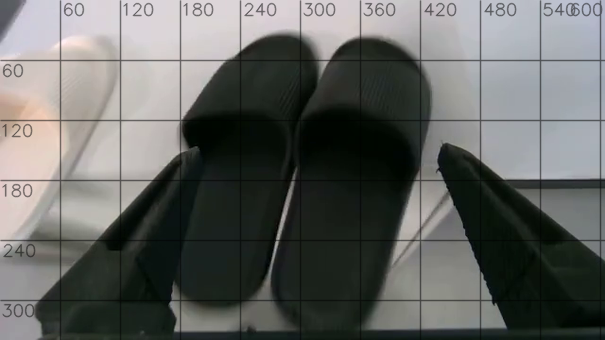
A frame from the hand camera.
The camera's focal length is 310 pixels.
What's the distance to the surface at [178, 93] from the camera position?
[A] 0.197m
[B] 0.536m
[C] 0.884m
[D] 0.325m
D
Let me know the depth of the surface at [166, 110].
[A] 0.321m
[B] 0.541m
A
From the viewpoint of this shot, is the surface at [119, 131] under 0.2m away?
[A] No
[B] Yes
A
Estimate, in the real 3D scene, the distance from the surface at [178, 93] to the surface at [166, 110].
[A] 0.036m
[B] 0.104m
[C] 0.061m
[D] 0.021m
D
